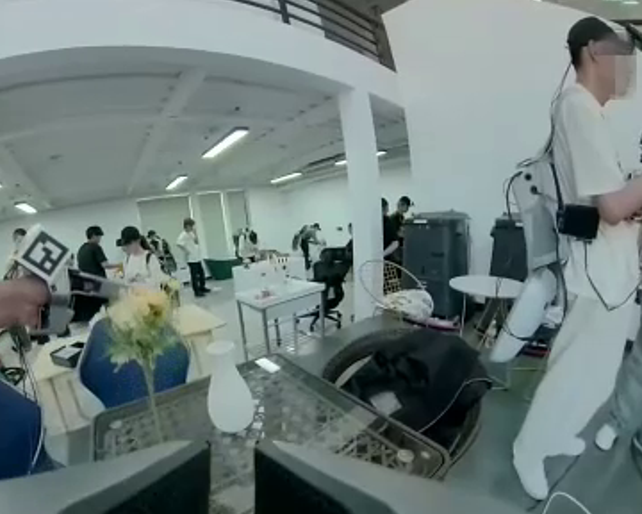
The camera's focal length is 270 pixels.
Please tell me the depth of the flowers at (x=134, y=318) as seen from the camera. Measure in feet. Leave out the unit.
1.1
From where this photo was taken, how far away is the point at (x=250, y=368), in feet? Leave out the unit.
2.5
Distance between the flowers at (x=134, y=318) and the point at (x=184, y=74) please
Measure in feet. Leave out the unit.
8.5
